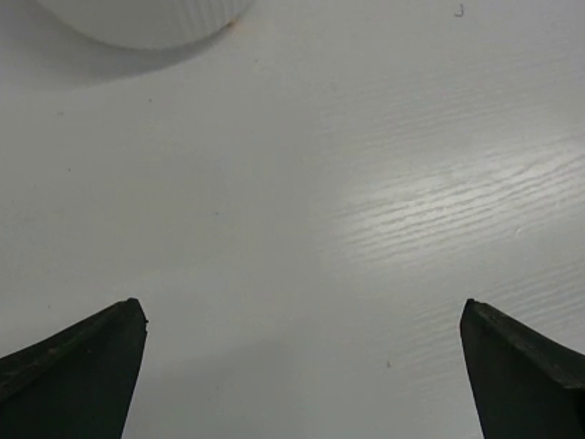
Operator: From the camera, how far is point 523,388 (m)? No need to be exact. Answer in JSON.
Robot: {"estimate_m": 0.10}
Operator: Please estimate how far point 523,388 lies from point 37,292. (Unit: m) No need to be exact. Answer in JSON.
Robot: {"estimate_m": 0.29}
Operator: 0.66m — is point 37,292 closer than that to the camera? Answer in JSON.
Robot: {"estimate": true}
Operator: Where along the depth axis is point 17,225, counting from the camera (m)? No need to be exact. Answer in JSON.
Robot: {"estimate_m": 0.32}
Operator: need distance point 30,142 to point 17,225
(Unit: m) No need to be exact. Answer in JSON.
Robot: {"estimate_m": 0.05}
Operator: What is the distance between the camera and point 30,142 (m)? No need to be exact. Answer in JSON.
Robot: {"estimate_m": 0.33}
